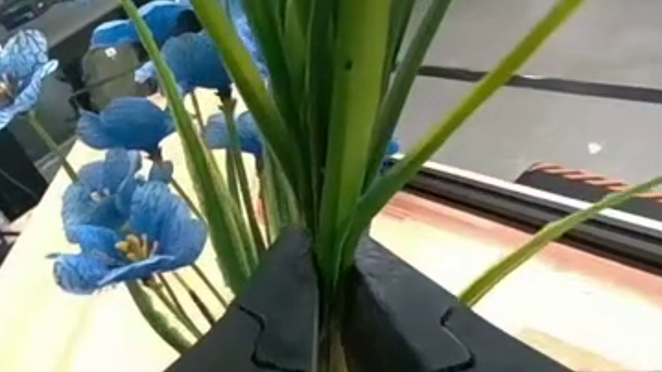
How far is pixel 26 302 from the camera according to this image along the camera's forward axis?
36.2 centimetres

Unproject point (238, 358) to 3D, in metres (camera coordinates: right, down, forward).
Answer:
(-0.010, 0.018, 0.063)

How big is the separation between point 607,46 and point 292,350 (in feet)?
8.027

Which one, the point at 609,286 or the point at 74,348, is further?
the point at 609,286

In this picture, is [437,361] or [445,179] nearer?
[437,361]

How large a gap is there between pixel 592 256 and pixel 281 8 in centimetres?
38.2

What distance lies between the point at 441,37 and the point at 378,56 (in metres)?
2.876

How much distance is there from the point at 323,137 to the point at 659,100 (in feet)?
6.759

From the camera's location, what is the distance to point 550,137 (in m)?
1.957

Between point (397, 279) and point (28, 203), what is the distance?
1.227 m

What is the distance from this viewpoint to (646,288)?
0.385m

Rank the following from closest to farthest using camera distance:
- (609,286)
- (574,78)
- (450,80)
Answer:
(609,286)
(574,78)
(450,80)

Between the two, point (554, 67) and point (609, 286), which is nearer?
point (609, 286)

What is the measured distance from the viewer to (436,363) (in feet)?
0.207

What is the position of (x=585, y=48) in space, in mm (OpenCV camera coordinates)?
(943, -515, 2283)

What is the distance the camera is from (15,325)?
34.4 cm

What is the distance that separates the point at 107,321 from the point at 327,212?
252 millimetres

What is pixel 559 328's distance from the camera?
0.386m

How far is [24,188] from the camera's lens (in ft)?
3.698

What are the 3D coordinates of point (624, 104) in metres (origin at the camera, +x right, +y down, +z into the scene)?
(0.915, -0.261, 1.942)

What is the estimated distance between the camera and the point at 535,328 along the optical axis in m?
0.392

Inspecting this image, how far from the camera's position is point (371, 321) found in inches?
3.15

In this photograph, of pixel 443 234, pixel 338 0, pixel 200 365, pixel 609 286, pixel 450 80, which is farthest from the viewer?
pixel 450 80
